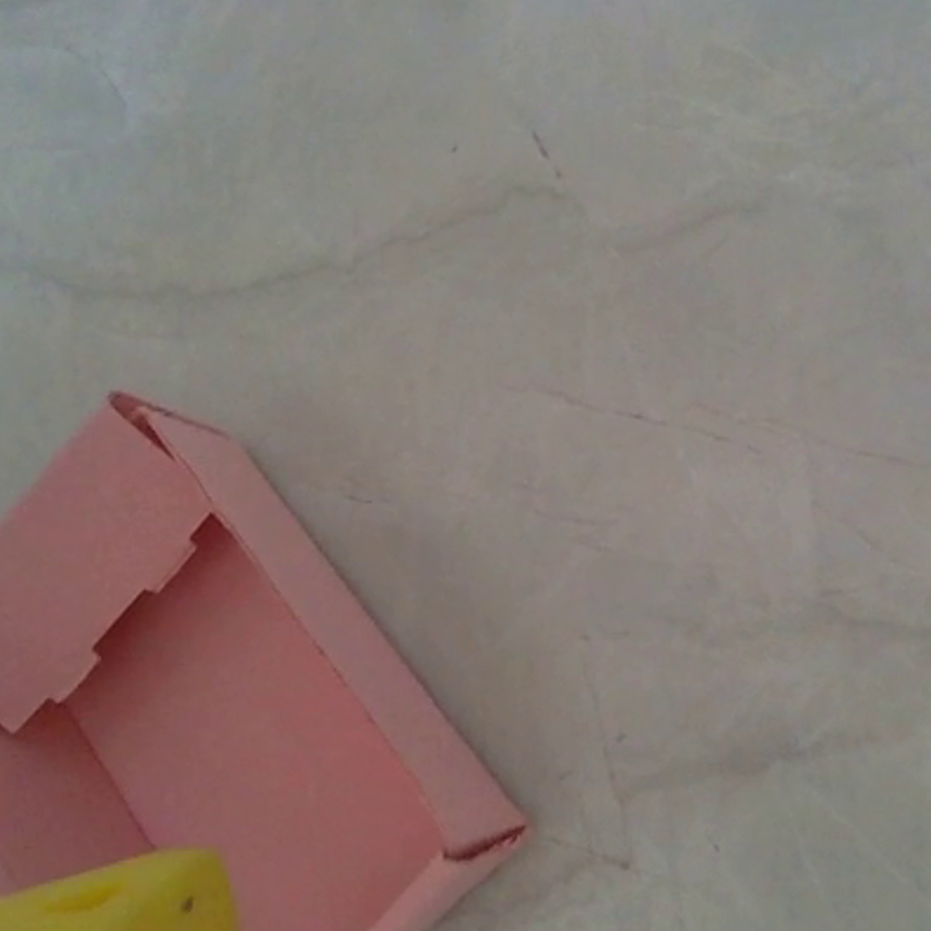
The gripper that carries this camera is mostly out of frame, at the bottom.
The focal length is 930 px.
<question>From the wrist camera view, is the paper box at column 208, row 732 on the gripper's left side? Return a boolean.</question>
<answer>true</answer>
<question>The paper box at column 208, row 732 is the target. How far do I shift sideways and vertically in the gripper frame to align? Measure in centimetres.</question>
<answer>left: 11.7cm, down: 9.8cm</answer>
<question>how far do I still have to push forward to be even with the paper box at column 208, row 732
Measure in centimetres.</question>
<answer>15.2cm</answer>
